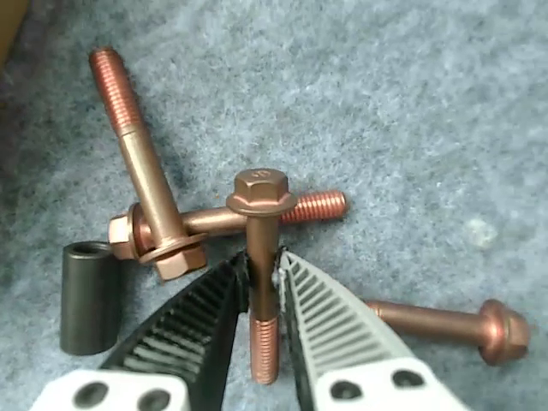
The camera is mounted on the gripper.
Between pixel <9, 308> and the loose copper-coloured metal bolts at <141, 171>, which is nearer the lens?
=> Pretty sure it's the loose copper-coloured metal bolts at <141, 171>.
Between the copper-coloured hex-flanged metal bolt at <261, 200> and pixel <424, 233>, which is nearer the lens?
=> Pretty sure it's the copper-coloured hex-flanged metal bolt at <261, 200>.
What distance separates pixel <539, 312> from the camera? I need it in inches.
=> Roughly 5.2 inches.
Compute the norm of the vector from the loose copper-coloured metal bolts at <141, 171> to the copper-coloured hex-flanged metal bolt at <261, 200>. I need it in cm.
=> My estimate is 3.8 centimeters.
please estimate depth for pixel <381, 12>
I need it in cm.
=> About 12.0 centimeters.
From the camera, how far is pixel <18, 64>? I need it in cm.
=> I'd say 12.8 centimeters.
